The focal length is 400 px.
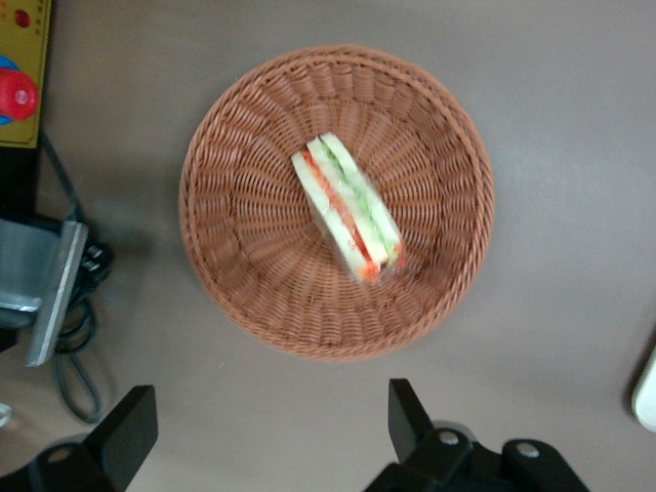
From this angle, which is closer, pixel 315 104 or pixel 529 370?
pixel 315 104

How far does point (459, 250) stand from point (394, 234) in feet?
0.351

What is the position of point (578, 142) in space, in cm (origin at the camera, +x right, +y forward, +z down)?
(25.1, 40.1, -11.0)

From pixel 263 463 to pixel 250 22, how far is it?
50.5 cm

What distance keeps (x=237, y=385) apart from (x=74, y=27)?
0.419 metres

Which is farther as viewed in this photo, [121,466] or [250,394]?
[250,394]

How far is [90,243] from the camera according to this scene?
421 millimetres

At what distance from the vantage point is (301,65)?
1.136 ft

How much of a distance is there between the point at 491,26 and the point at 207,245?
35.0cm

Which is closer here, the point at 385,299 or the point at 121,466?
the point at 121,466

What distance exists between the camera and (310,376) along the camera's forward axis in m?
0.468

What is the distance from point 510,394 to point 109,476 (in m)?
0.459

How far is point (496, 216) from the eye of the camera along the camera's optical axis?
1.377 ft

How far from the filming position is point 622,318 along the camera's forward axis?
1.440ft

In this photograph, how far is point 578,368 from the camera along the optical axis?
45.4 cm

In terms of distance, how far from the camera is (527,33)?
382 mm

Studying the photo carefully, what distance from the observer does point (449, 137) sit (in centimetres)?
36.2

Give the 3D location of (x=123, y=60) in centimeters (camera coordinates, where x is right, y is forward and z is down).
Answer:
(-21.1, 40.1, -19.3)

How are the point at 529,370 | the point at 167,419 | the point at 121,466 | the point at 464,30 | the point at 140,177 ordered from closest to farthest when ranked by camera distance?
the point at 121,466, the point at 464,30, the point at 140,177, the point at 529,370, the point at 167,419

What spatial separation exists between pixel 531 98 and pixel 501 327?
0.244 m

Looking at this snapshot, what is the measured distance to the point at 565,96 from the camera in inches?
15.44

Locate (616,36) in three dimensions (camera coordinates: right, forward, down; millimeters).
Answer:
(273, 380, -206)

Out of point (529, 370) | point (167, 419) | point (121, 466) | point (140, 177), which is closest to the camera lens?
point (121, 466)
